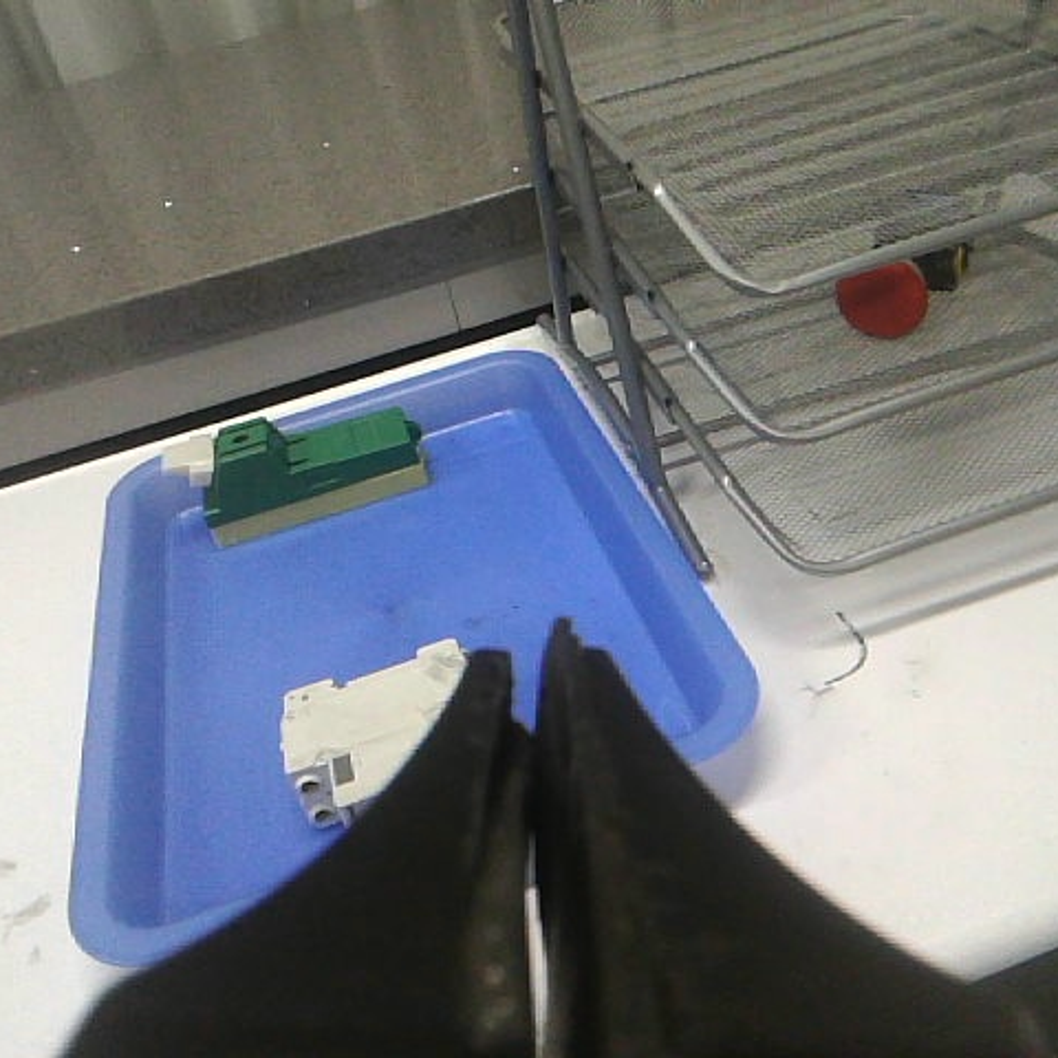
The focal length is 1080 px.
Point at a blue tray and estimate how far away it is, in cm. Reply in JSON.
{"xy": [530, 530], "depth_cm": 54.4}
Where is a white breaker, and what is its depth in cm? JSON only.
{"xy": [349, 732], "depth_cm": 41.0}
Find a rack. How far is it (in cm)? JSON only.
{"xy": [741, 155], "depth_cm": 48.8}
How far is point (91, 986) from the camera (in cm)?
38.6
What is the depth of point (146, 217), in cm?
74.7
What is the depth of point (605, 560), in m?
0.51
